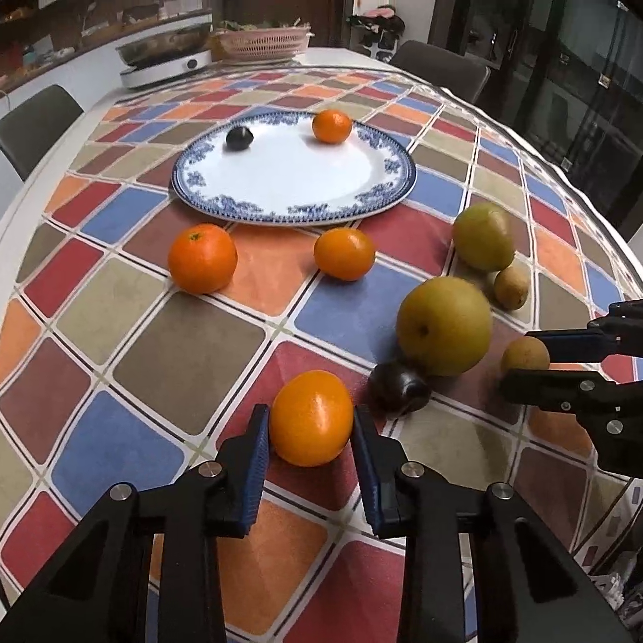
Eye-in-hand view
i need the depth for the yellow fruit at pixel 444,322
12.1 cm
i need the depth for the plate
22.7 cm
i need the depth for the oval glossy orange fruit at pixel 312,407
10.5 cm
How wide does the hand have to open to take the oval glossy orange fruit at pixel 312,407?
3.0 cm
